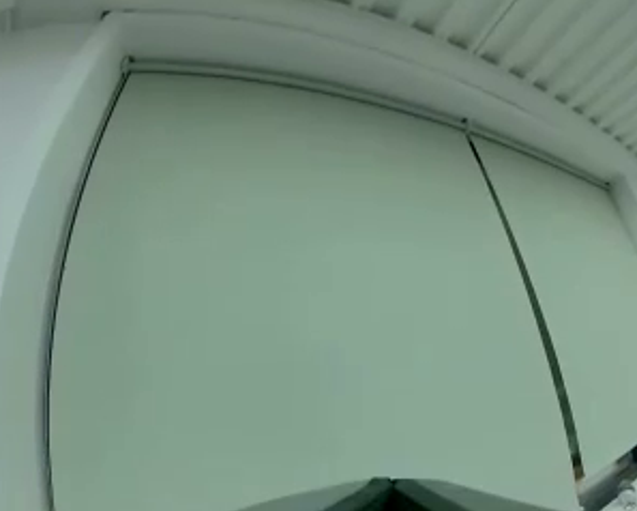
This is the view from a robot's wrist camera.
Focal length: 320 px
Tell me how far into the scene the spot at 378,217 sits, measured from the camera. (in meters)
1.20
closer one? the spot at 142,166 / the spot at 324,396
spot at 324,396
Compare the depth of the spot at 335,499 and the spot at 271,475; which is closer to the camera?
spot at 335,499
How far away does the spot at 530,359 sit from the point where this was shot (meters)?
1.06
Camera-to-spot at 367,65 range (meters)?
1.51
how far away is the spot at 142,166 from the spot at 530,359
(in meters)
1.58
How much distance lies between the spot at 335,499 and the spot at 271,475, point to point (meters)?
0.76
